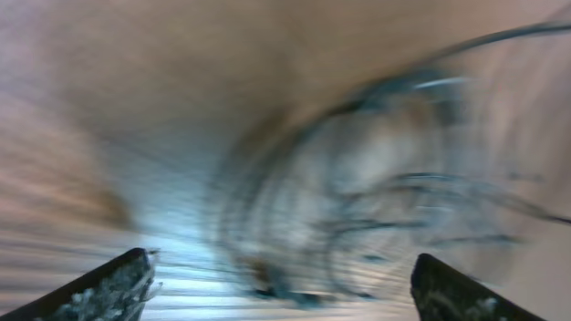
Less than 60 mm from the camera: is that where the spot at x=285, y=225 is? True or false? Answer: false
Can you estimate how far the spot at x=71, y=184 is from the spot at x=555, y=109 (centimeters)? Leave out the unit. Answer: 47.6
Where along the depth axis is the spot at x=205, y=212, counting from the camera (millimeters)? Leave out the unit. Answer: 120
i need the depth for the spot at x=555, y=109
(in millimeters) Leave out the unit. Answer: 353
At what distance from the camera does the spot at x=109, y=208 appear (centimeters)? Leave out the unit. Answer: 9.6
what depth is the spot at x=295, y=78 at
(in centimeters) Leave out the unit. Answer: 11.4
